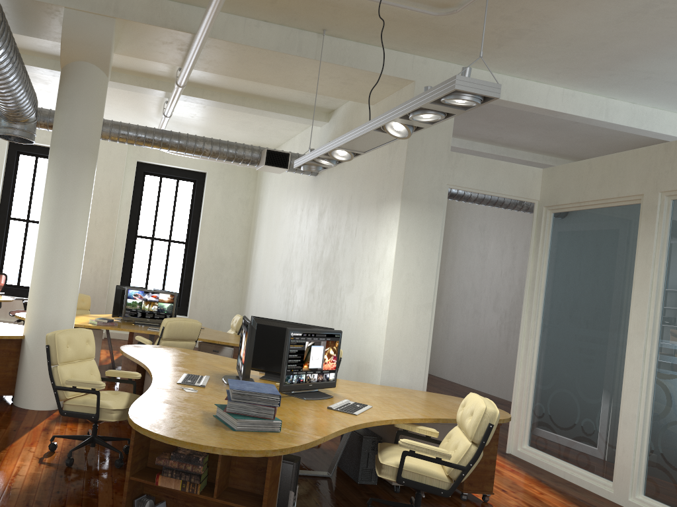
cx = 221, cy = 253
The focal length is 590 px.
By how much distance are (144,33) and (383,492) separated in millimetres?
5124

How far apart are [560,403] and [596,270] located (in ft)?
4.88

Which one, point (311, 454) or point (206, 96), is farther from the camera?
point (206, 96)

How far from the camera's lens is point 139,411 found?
358cm

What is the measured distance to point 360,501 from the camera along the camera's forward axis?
15.2 ft

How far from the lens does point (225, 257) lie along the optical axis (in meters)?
13.3

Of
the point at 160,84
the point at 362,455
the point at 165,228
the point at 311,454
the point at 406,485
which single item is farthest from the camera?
the point at 165,228

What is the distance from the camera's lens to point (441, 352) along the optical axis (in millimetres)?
13526

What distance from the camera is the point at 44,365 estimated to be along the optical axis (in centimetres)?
612

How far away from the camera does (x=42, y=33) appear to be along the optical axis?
6.76 m

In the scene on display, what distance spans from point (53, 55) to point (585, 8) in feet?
21.1

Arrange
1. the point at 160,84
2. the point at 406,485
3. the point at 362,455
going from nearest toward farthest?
the point at 406,485
the point at 362,455
the point at 160,84

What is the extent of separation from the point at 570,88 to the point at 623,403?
3.78 meters

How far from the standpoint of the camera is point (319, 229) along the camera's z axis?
9.07 meters

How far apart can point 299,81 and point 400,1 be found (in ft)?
5.98

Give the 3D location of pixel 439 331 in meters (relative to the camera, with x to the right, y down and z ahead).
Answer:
(5.10, 1.82, 13.72)

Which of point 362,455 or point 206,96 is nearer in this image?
point 362,455

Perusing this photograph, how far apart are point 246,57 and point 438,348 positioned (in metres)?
9.57

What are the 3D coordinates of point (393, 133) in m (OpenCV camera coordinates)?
(1.30, -0.91, 4.44)

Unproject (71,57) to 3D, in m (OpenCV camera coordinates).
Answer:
(-1.59, -2.07, 6.21)

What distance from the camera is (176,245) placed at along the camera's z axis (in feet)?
69.6

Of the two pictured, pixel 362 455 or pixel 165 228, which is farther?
pixel 165 228

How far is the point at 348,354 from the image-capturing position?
294 inches
